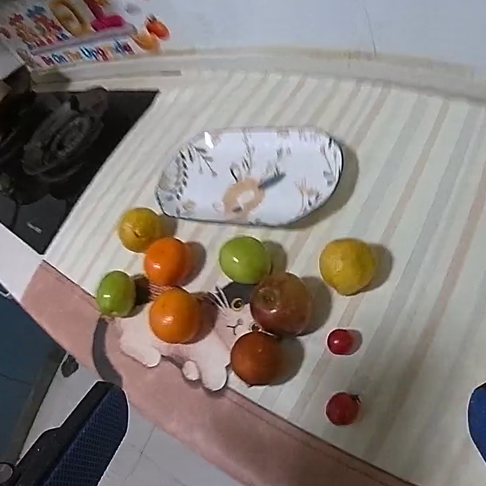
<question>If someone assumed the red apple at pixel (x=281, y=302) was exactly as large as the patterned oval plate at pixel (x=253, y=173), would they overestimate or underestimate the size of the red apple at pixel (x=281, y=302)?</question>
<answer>overestimate</answer>
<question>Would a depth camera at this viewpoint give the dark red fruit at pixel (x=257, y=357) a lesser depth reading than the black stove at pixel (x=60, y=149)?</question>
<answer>yes</answer>
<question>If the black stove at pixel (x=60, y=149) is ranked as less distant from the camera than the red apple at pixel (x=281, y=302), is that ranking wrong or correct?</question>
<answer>wrong</answer>
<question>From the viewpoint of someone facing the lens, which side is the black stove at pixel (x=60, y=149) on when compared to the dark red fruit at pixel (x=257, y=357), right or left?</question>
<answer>right</answer>
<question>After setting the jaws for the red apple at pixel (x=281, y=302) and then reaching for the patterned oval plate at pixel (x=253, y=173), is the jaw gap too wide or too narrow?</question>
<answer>too narrow</answer>
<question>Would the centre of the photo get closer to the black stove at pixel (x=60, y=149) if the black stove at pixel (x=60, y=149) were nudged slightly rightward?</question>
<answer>yes</answer>
